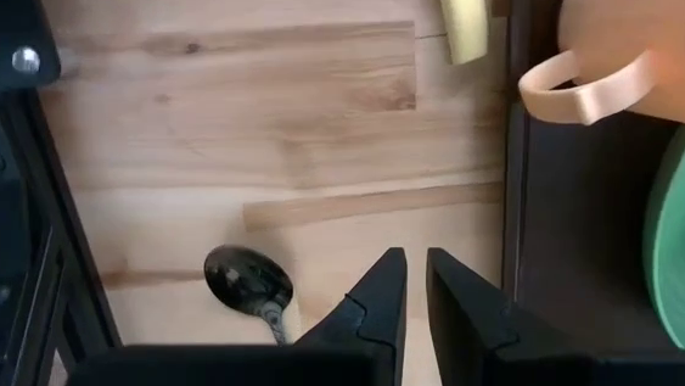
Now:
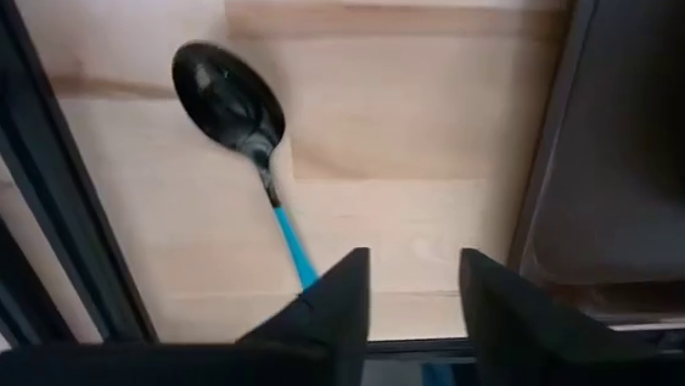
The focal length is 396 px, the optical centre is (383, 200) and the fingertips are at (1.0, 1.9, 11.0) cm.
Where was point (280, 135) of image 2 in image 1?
[289, 299]
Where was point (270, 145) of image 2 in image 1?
[281, 308]
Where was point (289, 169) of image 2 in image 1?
[296, 321]
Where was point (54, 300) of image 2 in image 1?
out of view
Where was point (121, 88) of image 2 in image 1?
[156, 275]
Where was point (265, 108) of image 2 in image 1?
[281, 285]
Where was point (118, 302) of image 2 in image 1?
out of view
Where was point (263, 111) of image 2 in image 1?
[279, 288]
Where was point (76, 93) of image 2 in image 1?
[120, 285]
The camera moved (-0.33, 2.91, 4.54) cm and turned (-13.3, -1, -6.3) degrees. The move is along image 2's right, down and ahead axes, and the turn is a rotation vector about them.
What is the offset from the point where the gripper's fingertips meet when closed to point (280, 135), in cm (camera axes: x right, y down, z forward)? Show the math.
In image 1: (289, 299)
Lens distortion: small
Without the rotation = (289, 299) rotated by (13.3, 1, 6.3) degrees = (294, 195)
Shift in y = 195 - 135 = 60 px
Pixels from centre = 195 - 200 = -5 px
Depth = (focal length * move down - pixels from centre * move ahead) / shift = (396 * 2.91 - (-5) * 4.54) / 60 = (1152.36 - (-22.7)) / 60 = 1175.06 / 60 = 19.6 cm
Right of the camera = (x - centre x) * depth / focal length = (280 - 383) * 19.6 / 396 = -5.1 cm
Down from the camera = (y - centre y) * depth / focal length = (135 - 200) * 19.6 / 396 = -3.2 cm
From the fingertips = (right, down, depth) - fingertips = (-5.1, -3.2, 19.6) - (1.0, 1.9, 11.0) = (-6.1, -5.1, 8.6) cm
Between the fingers? no
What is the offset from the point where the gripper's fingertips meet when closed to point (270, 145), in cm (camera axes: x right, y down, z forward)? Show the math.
In image 1: (281, 308)
Lens distortion: small
Without the rotation = (281, 308) rotated by (13.3, 1, 6.3) degrees = (286, 203)
Shift in y = 203 - 145 = 58 px
Pixels from centre = 203 - 200 = 3 px
Depth = (focal length * move down - pixels from centre * move ahead) / shift = (396 * 2.91 - 3 * 4.54) / 58 = (1152.36 - 13.62) / 58 = 1138.74 / 58 = 19.6 cm
Right of the camera = (x - centre x) * depth / focal length = (270 - 383) * 19.6 / 396 = -5.6 cm
Down from the camera = (y - centre y) * depth / focal length = (145 - 200) * 19.6 / 396 = -2.7 cm
From the fingertips = (right, down, depth) - fingertips = (-5.6, -2.7, 19.6) - (1.0, 1.9, 11.0) = (-6.6, -4.6, 8.6) cm
Between the fingers? no
